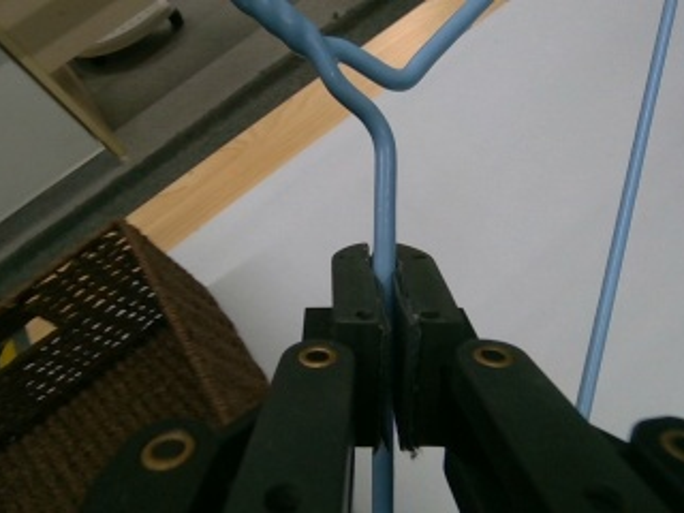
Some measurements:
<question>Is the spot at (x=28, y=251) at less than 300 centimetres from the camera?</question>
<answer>Yep.</answer>
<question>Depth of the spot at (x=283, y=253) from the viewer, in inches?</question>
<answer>Approximately 16.0 inches.</answer>
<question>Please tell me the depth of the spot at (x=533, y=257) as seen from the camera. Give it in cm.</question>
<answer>Approximately 35.0 centimetres.</answer>
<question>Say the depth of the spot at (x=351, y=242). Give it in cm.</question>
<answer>Approximately 39.6 centimetres.</answer>
